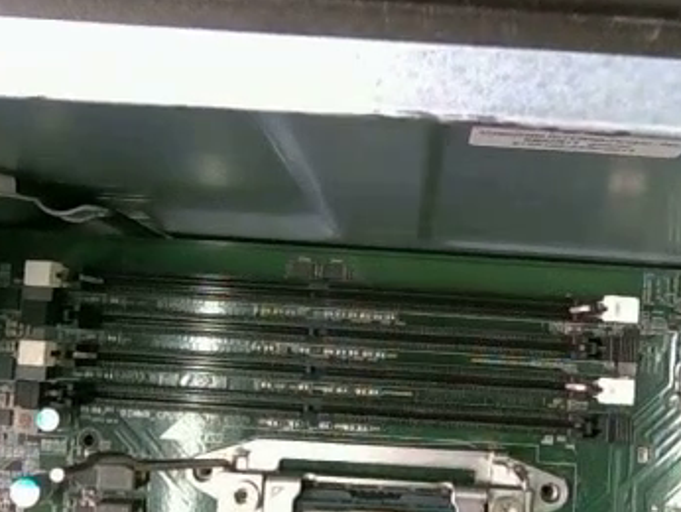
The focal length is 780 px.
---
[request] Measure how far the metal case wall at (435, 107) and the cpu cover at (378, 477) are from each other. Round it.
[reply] 16 cm
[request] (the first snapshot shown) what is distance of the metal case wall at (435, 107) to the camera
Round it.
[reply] 7 cm
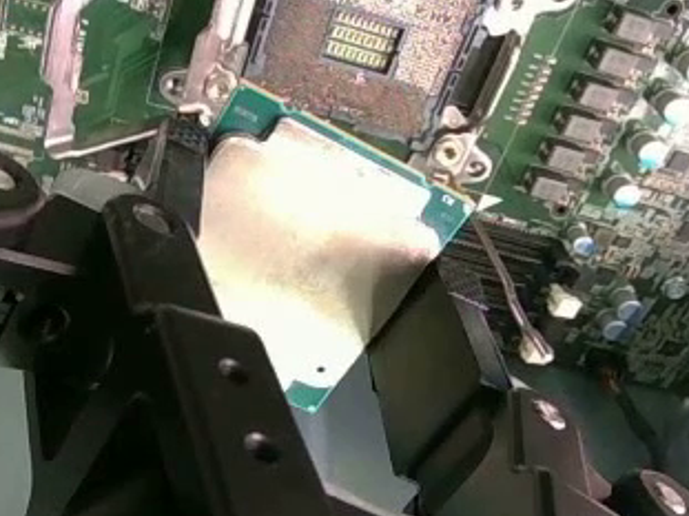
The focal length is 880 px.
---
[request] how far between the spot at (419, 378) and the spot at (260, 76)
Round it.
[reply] 13 cm
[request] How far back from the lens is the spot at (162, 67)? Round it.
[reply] 25 cm
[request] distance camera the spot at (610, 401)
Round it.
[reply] 31 cm
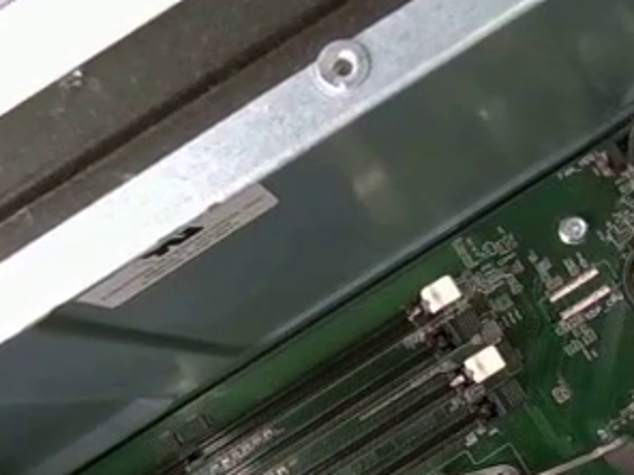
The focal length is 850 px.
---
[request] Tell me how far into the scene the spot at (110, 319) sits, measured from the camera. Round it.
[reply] 14 cm
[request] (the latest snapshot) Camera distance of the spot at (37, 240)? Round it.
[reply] 8 cm
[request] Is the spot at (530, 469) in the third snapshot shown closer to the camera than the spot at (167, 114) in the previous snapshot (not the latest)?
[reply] Yep
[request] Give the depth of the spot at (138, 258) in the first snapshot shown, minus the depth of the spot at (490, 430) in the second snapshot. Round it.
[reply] 9 cm
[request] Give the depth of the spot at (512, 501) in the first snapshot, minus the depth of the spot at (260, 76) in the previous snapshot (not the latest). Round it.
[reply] -5 cm
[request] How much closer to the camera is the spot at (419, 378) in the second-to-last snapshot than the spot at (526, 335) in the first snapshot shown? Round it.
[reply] 6 cm
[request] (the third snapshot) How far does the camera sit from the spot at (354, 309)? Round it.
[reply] 23 cm
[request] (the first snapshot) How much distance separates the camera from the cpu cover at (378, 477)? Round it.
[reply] 20 cm
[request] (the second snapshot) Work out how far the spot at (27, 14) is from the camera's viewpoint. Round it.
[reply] 24 cm
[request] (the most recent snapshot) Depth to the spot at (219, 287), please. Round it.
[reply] 16 cm
